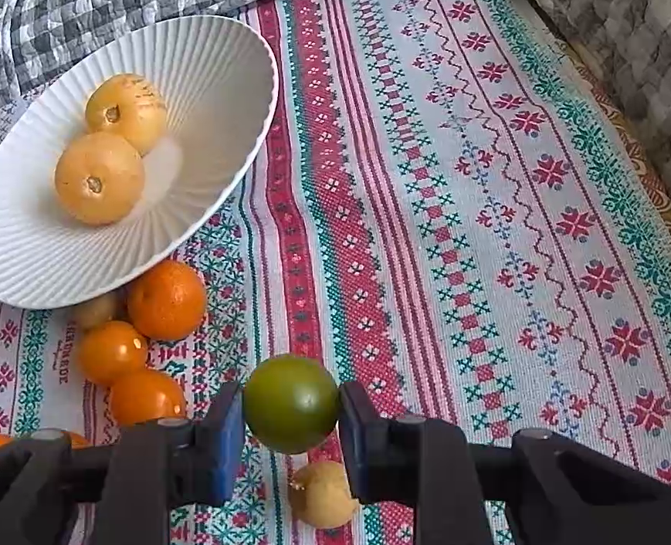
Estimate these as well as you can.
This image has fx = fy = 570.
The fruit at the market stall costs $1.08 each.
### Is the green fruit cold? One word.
Unknown

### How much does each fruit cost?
Each fruit costs $1.08.

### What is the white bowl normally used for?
Holding or serving food

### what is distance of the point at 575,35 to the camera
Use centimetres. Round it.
29

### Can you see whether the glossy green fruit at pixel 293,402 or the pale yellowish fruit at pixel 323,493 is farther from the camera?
pale yellowish fruit

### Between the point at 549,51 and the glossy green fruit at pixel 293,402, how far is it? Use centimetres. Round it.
25

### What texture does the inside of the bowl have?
It has fine ridges fanning out towards the rim.

